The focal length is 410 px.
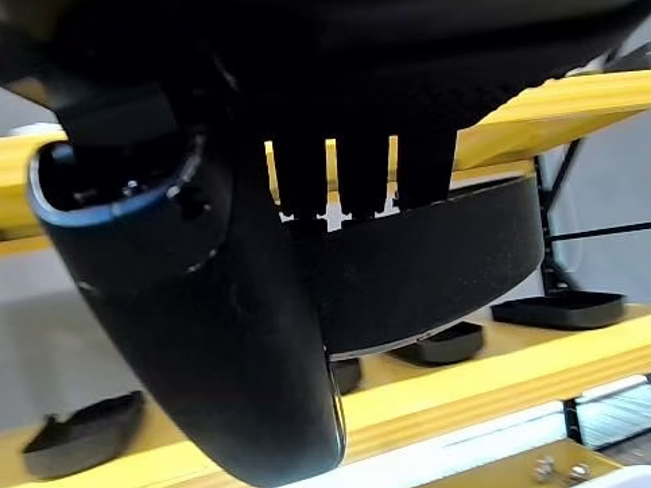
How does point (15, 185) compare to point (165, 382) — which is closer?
point (165, 382)

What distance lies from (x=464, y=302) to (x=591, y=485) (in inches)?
19.39

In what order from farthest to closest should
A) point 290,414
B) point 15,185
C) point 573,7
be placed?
1. point 15,185
2. point 290,414
3. point 573,7

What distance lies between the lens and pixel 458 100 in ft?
0.21

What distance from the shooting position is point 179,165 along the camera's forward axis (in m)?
0.05

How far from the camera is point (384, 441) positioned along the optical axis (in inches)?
17.03

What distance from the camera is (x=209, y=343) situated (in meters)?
0.06

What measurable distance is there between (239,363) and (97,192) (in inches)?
1.27

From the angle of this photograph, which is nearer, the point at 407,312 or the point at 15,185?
the point at 407,312

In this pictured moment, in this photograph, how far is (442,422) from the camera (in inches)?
17.82

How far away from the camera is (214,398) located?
0.215 feet

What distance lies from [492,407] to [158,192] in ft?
1.69

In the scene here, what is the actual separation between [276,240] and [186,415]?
0.04 m

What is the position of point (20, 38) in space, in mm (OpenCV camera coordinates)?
(-36, -24, 50)

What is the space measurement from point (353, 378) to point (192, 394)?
0.53 meters

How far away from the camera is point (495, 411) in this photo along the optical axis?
47.2cm

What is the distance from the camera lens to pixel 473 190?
3.70 inches

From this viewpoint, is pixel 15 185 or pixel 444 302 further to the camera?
pixel 15 185

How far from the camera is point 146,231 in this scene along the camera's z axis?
5.3 centimetres

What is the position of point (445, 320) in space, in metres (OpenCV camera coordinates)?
(0.026, 0.016, 0.086)

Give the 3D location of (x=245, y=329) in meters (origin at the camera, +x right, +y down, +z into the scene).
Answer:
(-0.012, 0.013, 0.061)

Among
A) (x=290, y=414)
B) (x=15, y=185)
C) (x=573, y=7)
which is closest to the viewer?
(x=573, y=7)

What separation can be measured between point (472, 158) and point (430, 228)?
2.370ft
